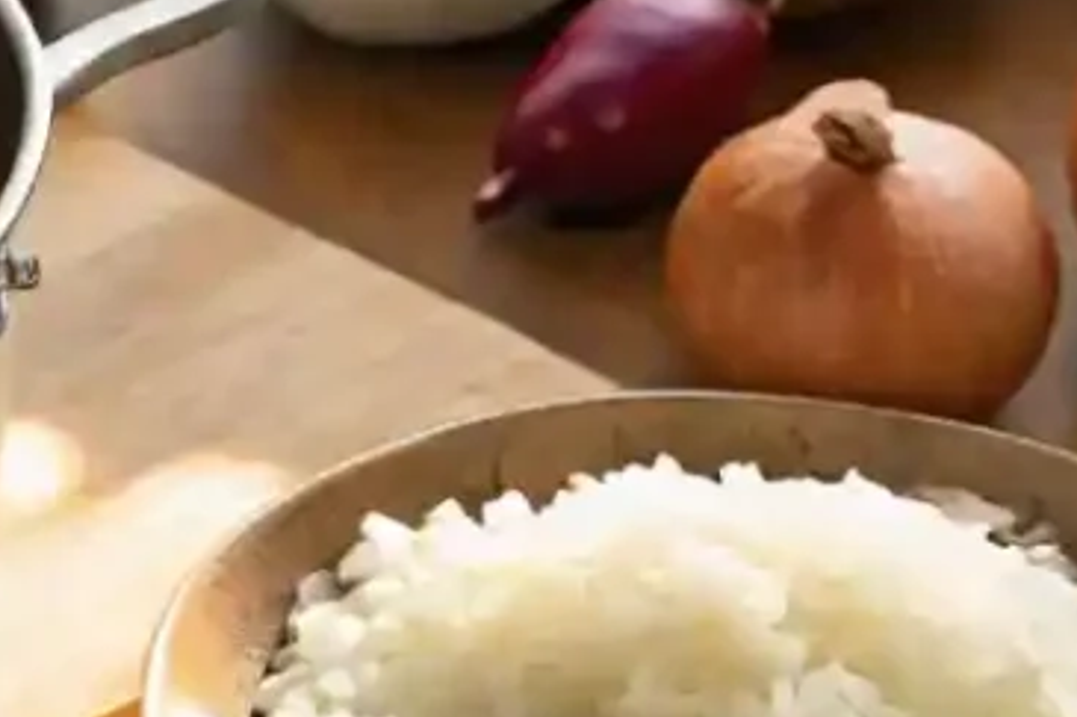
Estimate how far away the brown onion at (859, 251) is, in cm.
158.1
